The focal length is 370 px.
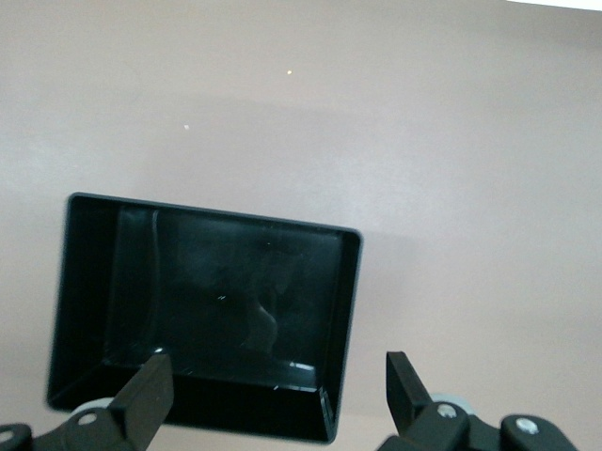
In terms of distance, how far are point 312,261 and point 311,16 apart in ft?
1.064

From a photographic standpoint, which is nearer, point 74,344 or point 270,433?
point 270,433

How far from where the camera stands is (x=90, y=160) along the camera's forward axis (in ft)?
1.581

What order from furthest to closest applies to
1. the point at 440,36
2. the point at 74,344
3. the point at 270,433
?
the point at 440,36 > the point at 74,344 > the point at 270,433

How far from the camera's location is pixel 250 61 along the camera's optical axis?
0.478 m

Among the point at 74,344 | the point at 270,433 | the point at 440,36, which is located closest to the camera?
the point at 270,433

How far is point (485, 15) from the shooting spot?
1.561 feet

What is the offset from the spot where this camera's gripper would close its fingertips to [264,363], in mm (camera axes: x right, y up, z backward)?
(-41, -125, -329)

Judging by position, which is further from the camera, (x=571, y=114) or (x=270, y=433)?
(x=571, y=114)

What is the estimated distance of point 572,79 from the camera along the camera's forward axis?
18.85 inches

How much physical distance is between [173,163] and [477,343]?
47.4cm

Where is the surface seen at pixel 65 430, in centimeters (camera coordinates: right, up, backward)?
(-6.5, -5.6, -9.9)

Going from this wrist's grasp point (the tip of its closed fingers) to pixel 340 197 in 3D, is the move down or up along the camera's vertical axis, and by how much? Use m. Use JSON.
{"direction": "up", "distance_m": 0.099}

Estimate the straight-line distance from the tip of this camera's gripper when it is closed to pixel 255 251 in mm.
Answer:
328

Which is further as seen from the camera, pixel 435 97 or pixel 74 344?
pixel 435 97

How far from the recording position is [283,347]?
492 mm

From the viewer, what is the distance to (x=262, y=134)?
0.481 meters

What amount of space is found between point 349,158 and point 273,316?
23.4 cm

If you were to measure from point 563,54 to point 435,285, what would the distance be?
13.78 inches

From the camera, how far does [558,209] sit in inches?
19.08

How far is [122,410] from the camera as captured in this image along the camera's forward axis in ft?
0.371

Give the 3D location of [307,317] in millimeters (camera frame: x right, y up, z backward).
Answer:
(5, -121, -490)

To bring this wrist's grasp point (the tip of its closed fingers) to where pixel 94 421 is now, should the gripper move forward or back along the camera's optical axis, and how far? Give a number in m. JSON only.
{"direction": "back", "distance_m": 0.062}

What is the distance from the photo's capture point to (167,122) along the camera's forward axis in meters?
0.480

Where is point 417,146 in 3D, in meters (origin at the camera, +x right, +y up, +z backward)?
(0.151, 0.107, -0.482)

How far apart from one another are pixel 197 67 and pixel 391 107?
0.263 m

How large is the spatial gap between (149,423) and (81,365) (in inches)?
15.87
